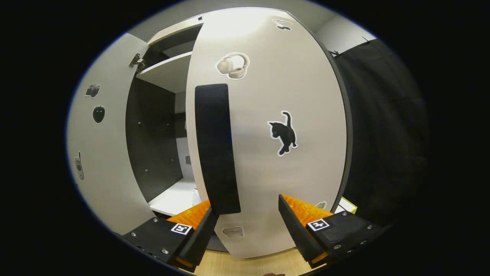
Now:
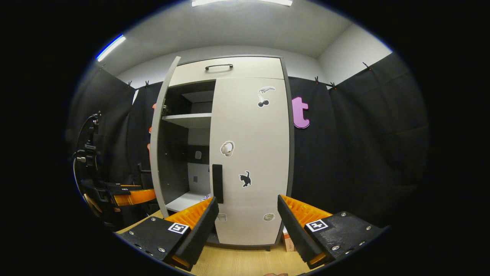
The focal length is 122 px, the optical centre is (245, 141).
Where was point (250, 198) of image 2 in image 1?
[295, 177]
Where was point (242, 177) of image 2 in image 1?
[275, 128]
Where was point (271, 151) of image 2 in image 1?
[321, 75]
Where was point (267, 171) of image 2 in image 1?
[324, 112]
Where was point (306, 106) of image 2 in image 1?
hidden
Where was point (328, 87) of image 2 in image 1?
[333, 53]
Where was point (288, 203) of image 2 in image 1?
on the gripper
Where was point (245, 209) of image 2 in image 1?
hidden
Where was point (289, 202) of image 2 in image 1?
on the gripper
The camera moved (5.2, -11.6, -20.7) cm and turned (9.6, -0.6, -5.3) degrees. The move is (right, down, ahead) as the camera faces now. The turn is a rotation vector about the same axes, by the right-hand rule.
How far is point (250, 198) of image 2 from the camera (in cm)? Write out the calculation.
In image 1: (295, 177)
Lens distortion: too large to triangulate
Depth by eye ~ 35.1 cm
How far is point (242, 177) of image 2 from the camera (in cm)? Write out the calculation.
In image 1: (275, 128)
Lens distortion: too large to triangulate
Depth by eye ~ 35.6 cm
